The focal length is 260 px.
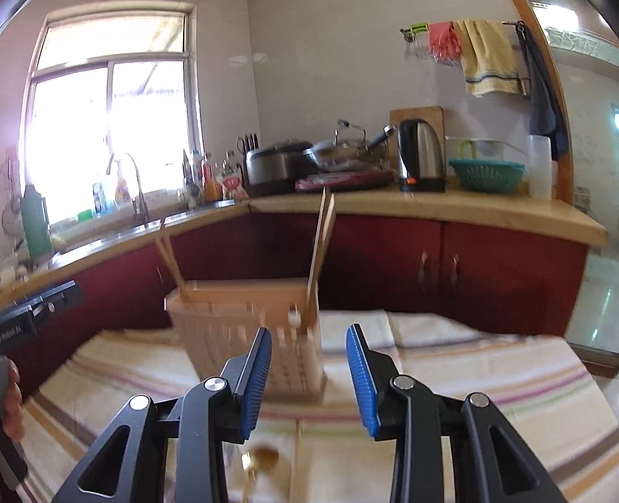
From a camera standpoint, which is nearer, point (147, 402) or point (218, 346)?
point (147, 402)

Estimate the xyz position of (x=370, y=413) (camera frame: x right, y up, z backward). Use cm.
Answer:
(1.9, -4.9, -6.7)

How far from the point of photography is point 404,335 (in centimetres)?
42.3

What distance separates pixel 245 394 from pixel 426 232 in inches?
23.20

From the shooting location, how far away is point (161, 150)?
1.286m

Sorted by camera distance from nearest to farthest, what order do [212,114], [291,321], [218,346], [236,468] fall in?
[236,468] < [218,346] < [291,321] < [212,114]

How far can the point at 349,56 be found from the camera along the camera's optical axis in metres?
1.076

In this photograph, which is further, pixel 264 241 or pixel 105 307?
pixel 264 241

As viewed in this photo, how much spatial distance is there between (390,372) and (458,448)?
0.039m

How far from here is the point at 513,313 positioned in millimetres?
468

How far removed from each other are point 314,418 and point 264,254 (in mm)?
820

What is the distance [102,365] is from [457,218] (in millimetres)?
823

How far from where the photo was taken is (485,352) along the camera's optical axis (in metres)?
0.321

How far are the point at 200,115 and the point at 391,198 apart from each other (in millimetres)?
1321

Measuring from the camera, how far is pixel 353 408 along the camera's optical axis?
0.277m

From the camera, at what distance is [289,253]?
93.5 cm

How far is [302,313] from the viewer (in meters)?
0.308

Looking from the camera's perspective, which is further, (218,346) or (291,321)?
(291,321)

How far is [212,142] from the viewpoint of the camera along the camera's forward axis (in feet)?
4.700

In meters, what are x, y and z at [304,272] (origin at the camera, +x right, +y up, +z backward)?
(-0.019, -0.073, -0.911)

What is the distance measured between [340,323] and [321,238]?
0.269 metres

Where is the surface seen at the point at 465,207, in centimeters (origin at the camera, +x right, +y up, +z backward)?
(33.8, 10.2, -48.5)

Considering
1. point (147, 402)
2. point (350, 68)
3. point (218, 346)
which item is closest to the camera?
point (147, 402)
